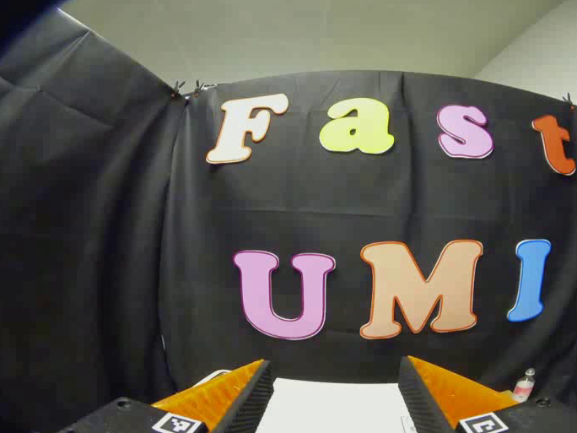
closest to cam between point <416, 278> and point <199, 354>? point <416, 278>
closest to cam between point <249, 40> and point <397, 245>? point <397, 245>
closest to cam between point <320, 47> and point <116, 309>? point <116, 309>
